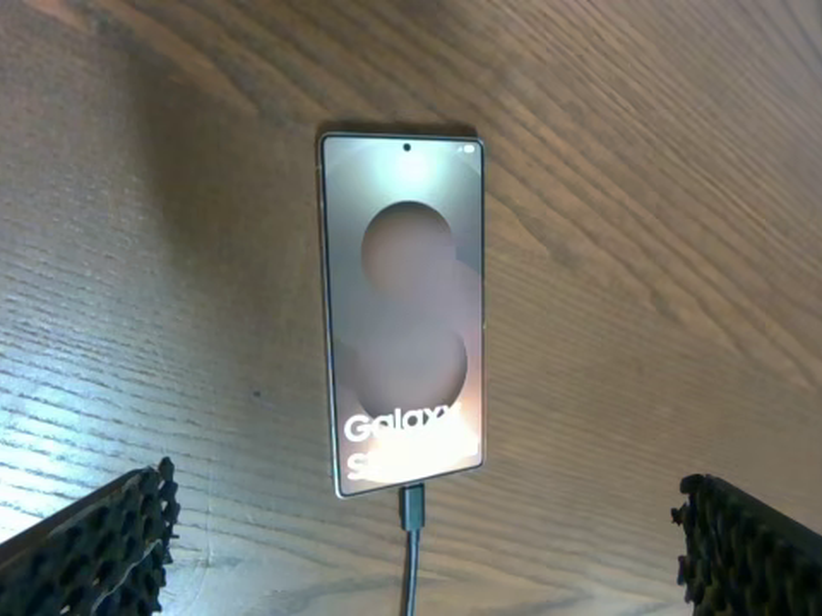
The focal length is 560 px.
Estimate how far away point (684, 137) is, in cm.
33.0
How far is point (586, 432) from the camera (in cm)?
32.7
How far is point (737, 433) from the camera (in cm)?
39.4
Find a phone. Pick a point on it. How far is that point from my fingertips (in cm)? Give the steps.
Where the fingertips would meet: at (435, 506), depth ≈ 9.5 cm
Phone: at (399, 180), depth ≈ 24.2 cm
Ahead = object depth - fingertip depth = 24.2 - 9.5 = 14.7 cm
Right of the fingertips ≈ -1.7 cm
Down from the fingertips ≈ -9.0 cm
Total distance = sqrt(ahead^2 + right^2 + down^2) = sqrt(14.7^2 + (-1.7)^2 + (-9.0)^2) = 17.3 cm
